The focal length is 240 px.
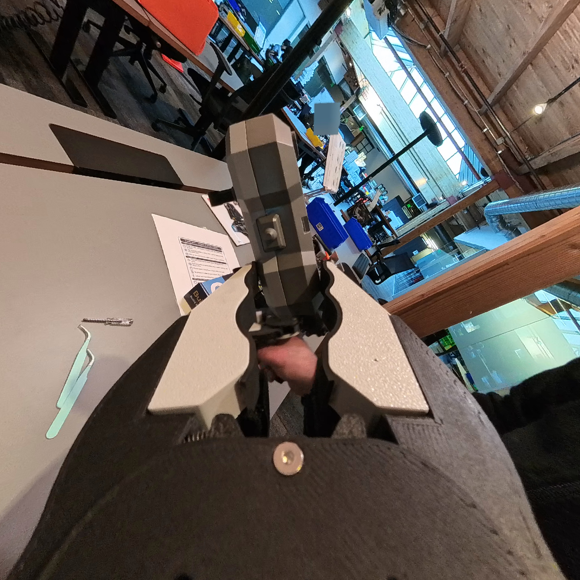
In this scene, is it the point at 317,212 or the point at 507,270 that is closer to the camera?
the point at 507,270

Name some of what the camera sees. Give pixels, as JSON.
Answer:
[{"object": "blue box", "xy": [204, 290]}]

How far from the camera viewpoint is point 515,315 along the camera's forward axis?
2.950 meters

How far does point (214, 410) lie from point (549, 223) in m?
1.364

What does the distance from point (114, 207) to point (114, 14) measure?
1.979 meters

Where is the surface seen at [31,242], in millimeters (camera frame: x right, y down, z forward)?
(-352, -65, 332)

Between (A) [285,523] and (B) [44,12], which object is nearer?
(A) [285,523]

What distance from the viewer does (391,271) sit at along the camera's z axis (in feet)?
12.437

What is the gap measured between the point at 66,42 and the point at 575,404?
2612mm

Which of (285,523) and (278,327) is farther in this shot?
(278,327)

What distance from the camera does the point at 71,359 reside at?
0.997 ft

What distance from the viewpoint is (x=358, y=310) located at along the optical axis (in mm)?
95

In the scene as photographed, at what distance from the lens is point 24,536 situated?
0.714 feet

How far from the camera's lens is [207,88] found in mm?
1799

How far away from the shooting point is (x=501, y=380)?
2.369m

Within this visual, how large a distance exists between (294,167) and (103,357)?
36.5 centimetres

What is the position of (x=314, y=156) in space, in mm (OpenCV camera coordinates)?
(419, -2252, 4090)

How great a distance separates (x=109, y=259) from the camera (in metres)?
0.403
